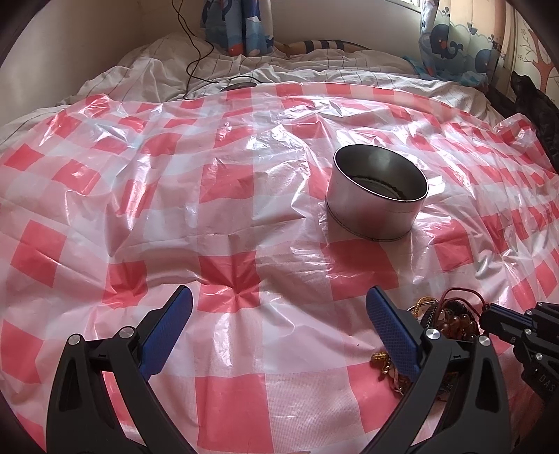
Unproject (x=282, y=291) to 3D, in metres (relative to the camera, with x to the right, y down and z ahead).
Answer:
(0.004, 0.049, 0.161)

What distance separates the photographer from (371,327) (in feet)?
0.461

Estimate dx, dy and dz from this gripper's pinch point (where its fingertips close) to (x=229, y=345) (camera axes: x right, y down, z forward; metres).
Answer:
(-0.034, 0.048, 0.003)

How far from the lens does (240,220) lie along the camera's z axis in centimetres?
19.4

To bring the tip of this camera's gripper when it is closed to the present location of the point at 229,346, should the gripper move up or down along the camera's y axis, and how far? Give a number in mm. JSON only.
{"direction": "down", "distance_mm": 49}

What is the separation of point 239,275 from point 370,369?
130mm

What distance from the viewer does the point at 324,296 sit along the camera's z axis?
0.500 ft

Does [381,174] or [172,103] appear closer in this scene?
[381,174]

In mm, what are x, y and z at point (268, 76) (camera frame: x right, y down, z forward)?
(-29, -457, 534)

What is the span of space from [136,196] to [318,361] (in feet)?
0.800

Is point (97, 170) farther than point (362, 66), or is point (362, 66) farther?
point (362, 66)

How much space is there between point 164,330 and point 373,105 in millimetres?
492

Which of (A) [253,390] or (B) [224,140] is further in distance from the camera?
(B) [224,140]

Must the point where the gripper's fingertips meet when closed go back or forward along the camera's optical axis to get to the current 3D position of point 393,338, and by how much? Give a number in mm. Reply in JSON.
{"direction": "back", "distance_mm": 54}

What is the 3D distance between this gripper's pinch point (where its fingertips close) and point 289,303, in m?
0.035

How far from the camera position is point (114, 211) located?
0.195m

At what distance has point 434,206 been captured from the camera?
8.01 inches

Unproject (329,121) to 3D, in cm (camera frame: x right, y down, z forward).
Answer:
(8.4, -17.1, 31.1)

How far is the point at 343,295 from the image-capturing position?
0.494ft

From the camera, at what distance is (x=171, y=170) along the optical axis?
0.235m

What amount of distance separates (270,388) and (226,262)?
11.1 centimetres

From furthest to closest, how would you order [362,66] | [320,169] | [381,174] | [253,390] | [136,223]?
[362,66] > [320,169] > [381,174] > [136,223] > [253,390]

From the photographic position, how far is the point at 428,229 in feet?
0.606

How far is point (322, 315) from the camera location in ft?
0.488

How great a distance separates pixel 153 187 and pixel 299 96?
1.156 ft

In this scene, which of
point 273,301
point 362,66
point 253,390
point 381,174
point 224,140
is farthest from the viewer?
point 362,66

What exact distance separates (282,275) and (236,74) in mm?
673
